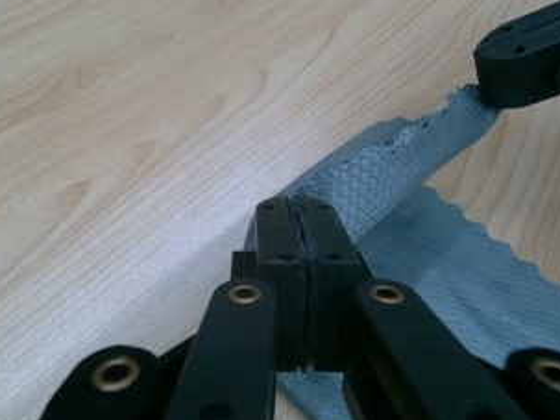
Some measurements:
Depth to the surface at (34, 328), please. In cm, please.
Its depth is about 14 cm.
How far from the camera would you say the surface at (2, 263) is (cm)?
Close to 15 cm.
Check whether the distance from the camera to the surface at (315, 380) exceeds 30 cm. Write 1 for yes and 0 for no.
0
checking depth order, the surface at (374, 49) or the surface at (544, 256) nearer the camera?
The surface at (544, 256) is closer.
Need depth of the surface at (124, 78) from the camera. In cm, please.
I'd estimate 21 cm.
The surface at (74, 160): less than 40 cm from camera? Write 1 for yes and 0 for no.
1
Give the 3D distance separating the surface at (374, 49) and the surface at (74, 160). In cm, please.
Close to 19 cm.
